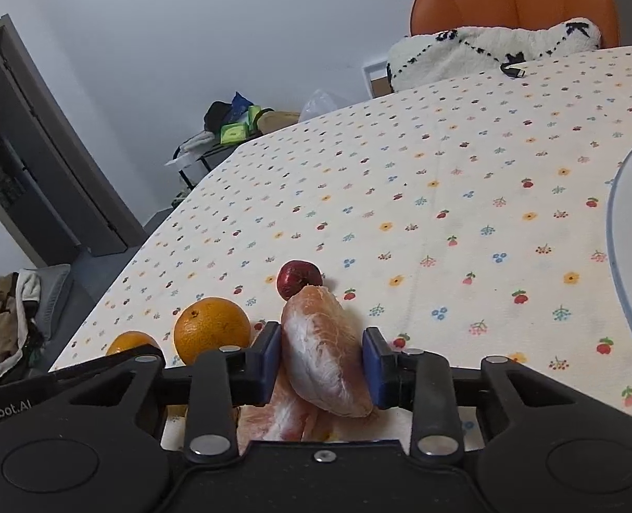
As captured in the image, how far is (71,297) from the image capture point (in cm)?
131.1

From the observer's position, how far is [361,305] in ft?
0.645

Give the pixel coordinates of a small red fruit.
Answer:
(297, 279)

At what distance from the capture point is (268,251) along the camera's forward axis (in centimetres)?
28.0

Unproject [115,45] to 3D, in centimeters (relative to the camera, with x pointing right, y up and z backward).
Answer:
(-117.0, 120.1, -178.8)

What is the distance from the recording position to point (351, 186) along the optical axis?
29.9cm

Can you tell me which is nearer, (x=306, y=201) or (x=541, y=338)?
(x=541, y=338)

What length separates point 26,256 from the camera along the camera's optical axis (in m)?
1.859

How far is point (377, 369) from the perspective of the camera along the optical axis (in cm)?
10.3

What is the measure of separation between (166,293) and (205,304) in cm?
12.5

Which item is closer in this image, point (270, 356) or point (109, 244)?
point (270, 356)

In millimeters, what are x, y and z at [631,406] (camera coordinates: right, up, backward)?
(107, -53, -93)

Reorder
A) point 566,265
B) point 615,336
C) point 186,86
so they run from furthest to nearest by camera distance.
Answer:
point 186,86
point 566,265
point 615,336

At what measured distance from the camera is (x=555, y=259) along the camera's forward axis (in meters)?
0.156

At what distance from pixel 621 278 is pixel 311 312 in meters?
0.106

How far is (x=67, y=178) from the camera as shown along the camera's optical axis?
2.419 m

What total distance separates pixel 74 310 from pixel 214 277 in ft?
4.415

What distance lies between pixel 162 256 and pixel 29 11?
2.801 meters
